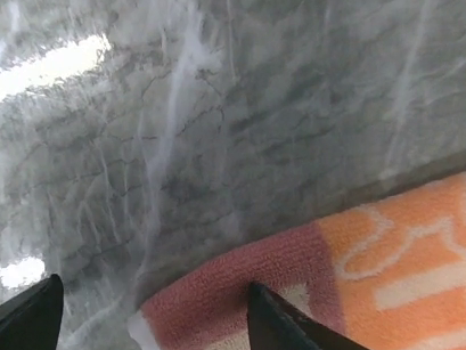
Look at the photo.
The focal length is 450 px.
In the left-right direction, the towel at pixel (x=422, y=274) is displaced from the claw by 9 cm right.
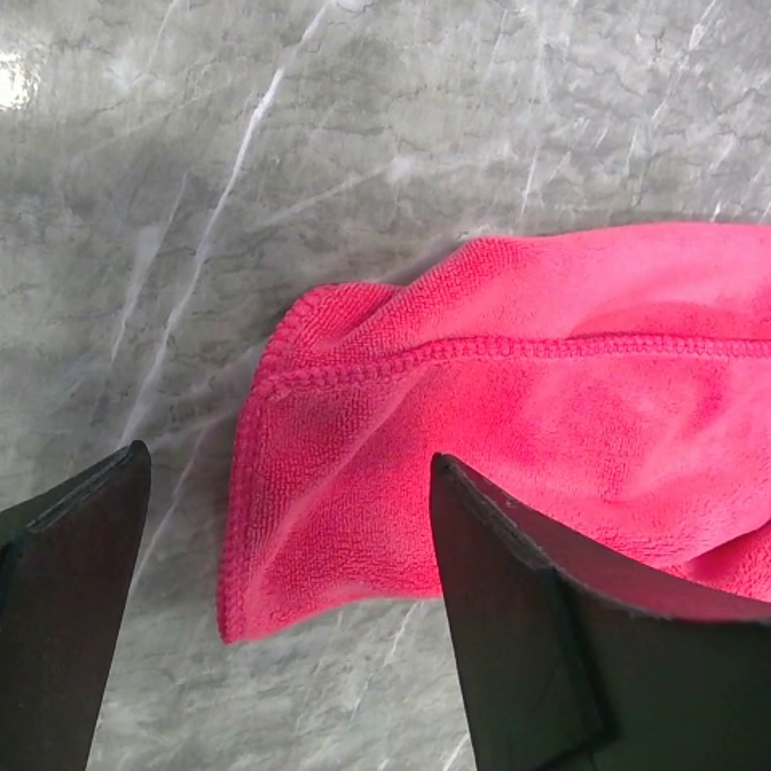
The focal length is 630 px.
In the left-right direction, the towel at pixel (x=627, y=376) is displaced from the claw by 10 cm right.
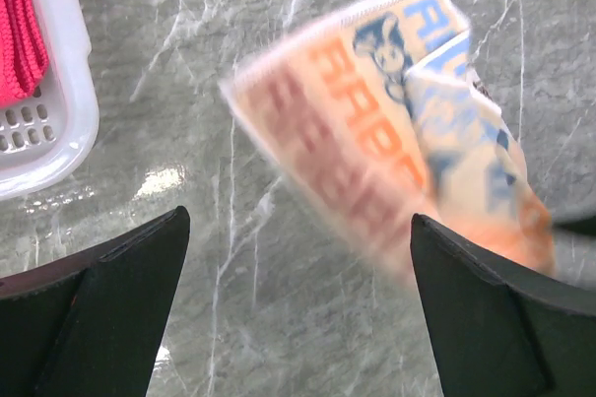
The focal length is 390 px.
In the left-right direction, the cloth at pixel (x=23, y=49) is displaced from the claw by 19 cm left.
